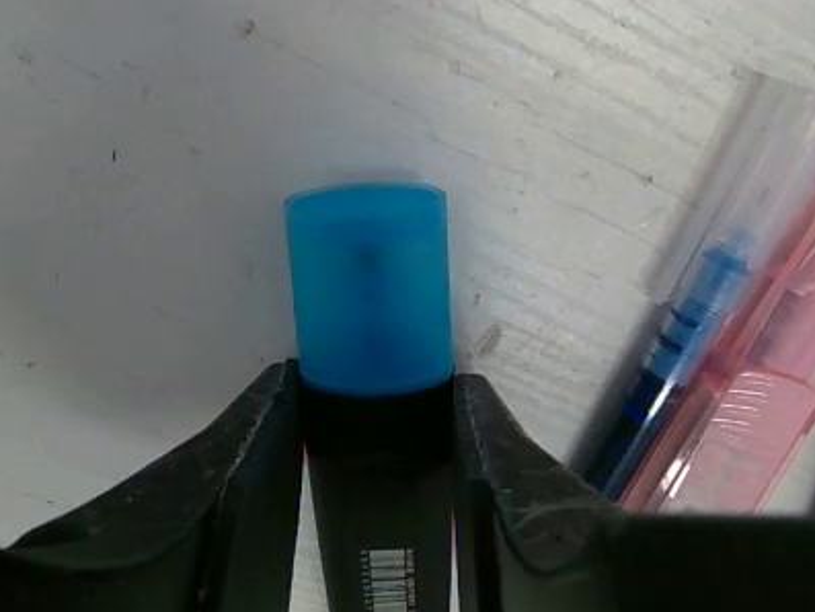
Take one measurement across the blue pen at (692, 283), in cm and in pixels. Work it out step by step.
True size ~ 1.5 cm
Edge pixels: (662, 267), (736, 306)
Size in pixels = sqrt((736 - 662)**2 + (306 - 267)**2) = 84 px
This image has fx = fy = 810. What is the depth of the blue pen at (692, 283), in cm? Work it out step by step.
Distance = focal length * true size / size in pixels = 810 * 1.5 / 84 = 14.5 cm
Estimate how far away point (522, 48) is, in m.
0.130
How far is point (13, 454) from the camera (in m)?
0.152
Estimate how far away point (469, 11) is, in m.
0.127
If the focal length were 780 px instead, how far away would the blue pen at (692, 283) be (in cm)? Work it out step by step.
Distance = focal length * true size / size in pixels = 780 * 1.5 / 84 = 13.9 cm
